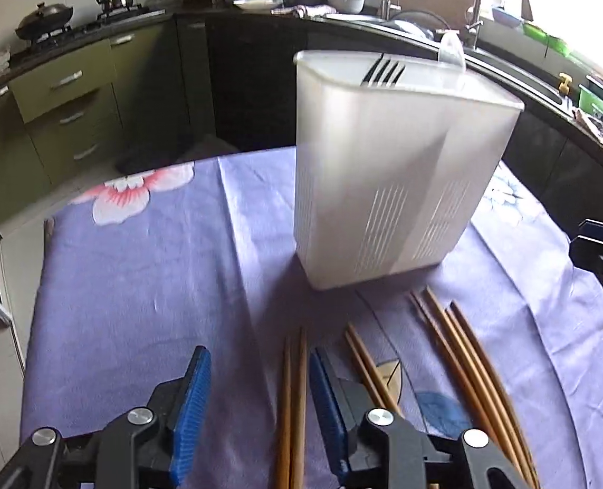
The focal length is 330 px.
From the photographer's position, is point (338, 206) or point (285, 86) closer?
point (338, 206)

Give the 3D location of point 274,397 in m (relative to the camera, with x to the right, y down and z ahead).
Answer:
(-0.015, 0.096, 0.187)

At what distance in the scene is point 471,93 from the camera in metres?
0.199

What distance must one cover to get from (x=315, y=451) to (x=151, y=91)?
176.9cm

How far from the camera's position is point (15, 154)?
1.036 metres

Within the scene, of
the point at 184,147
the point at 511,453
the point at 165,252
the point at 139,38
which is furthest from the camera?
the point at 184,147

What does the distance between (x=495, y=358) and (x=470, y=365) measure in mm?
32

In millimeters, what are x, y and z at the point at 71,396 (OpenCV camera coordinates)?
(-159, 105, 166)

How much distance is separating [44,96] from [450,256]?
1.526 m

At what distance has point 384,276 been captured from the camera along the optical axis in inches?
10.31

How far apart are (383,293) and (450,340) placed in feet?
0.219

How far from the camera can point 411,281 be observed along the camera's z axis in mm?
262

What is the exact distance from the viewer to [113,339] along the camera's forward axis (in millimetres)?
202

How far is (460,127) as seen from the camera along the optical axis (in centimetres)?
15.9

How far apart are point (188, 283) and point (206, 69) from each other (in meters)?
1.490

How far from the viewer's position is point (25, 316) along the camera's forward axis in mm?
921

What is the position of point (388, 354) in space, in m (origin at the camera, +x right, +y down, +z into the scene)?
(0.063, 0.076, 0.215)

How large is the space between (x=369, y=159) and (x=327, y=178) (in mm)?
24

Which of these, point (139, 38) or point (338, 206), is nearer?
point (338, 206)

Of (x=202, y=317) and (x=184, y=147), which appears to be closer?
(x=202, y=317)

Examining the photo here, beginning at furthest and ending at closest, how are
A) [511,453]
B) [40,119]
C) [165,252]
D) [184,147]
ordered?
[184,147] → [40,119] → [165,252] → [511,453]

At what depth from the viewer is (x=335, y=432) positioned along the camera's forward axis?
75 mm

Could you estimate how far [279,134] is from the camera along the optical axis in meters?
1.314
